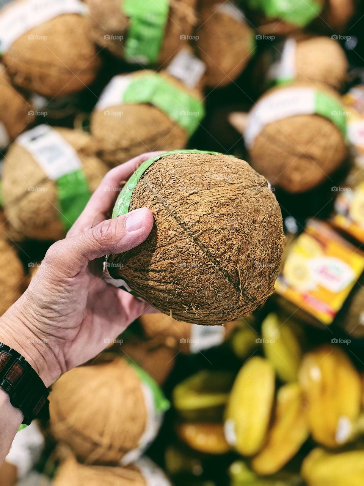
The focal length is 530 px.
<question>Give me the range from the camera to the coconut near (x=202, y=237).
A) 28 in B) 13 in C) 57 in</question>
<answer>B) 13 in</answer>
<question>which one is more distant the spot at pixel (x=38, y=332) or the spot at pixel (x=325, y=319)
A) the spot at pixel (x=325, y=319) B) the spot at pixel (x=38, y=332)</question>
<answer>A) the spot at pixel (x=325, y=319)</answer>
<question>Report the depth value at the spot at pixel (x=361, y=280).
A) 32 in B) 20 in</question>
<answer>B) 20 in</answer>
